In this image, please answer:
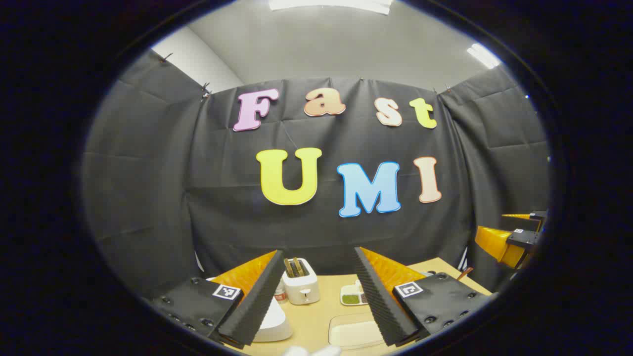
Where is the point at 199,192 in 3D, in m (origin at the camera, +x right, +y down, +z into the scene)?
(-0.751, 0.088, 0.806)

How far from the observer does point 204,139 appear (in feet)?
2.785

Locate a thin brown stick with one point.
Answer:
(465, 273)

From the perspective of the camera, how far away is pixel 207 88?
0.912m

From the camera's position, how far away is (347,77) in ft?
3.145

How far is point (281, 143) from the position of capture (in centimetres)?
88.6

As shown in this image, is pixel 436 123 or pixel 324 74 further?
pixel 324 74

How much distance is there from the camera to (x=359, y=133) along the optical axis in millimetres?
890

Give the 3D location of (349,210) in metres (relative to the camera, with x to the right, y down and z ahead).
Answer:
(0.182, 0.191, 0.844)

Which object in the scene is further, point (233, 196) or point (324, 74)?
point (324, 74)

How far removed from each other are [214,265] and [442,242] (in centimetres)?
164.7

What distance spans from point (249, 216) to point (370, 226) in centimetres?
69.4

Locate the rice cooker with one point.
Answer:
[272, 321]

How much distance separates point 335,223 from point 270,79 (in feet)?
9.480

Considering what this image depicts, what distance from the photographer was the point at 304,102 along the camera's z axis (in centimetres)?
92.5

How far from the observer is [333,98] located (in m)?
0.923

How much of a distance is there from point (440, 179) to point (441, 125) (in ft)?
1.635

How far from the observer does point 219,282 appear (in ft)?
0.234
